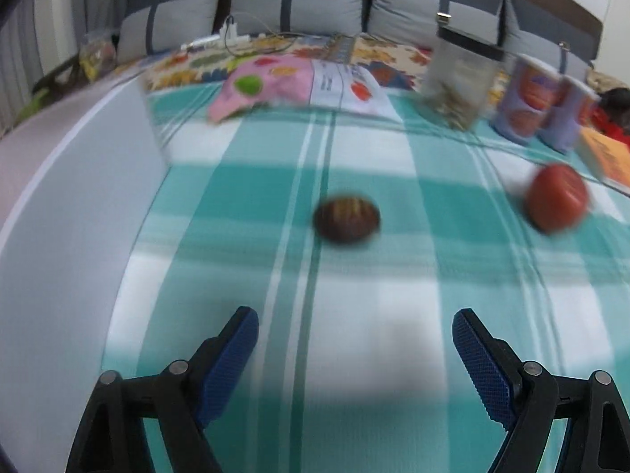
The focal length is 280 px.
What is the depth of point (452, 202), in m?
0.22
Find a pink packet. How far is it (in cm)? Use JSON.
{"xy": [264, 87], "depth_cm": 25.4}
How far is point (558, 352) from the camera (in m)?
0.14
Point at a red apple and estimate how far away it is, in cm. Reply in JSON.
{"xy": [557, 198], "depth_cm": 18.3}
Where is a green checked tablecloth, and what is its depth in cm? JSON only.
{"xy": [380, 289], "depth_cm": 16.5}
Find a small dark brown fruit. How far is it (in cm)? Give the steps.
Pixel: (347, 219)
Edge pixels: (312, 219), (380, 219)
Size in the image = 380 - 312 = 68 px
Physical size ≈ 4.4 cm
Depth = focal length × physical size / size in the image = 280 × 4.4 / 68 = 18.1 cm
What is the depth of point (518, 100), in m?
0.27
